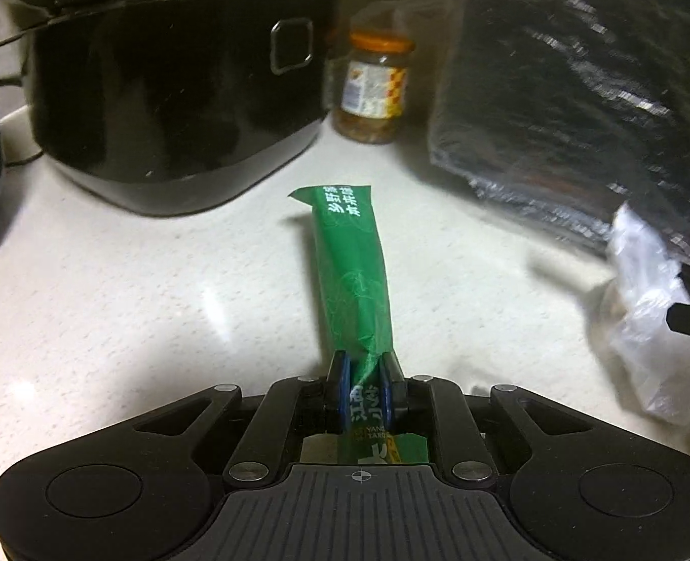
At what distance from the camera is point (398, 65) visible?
0.318m

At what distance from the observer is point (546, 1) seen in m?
0.168

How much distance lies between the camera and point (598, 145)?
0.211m

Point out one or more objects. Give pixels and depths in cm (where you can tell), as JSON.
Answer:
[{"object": "black rice cooker", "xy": [177, 92], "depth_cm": 18.7}, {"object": "glass jar", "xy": [374, 87]}, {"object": "long green wrapper", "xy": [353, 265], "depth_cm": 17.8}, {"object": "big black trash bag", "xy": [612, 102], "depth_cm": 18.6}, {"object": "pale speckled tabletop", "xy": [130, 301], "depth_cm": 22.0}]

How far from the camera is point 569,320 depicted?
0.767 ft

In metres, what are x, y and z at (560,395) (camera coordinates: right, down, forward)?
(0.128, 0.070, 0.193)

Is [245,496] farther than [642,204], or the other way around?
[642,204]

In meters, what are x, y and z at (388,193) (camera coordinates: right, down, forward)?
(0.038, -0.076, 0.324)

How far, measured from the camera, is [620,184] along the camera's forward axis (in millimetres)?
218

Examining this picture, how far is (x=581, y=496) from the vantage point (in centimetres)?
4.7

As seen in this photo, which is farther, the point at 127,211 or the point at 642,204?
the point at 127,211

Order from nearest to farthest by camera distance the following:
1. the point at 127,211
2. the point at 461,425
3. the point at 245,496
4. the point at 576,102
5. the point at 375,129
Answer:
the point at 245,496 → the point at 461,425 → the point at 576,102 → the point at 127,211 → the point at 375,129

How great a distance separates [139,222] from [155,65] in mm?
141

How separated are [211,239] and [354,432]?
19.0 cm

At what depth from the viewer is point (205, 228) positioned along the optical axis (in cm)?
27.3

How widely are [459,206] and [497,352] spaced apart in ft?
0.505

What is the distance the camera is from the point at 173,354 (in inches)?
7.77

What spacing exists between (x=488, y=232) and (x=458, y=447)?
0.857 ft
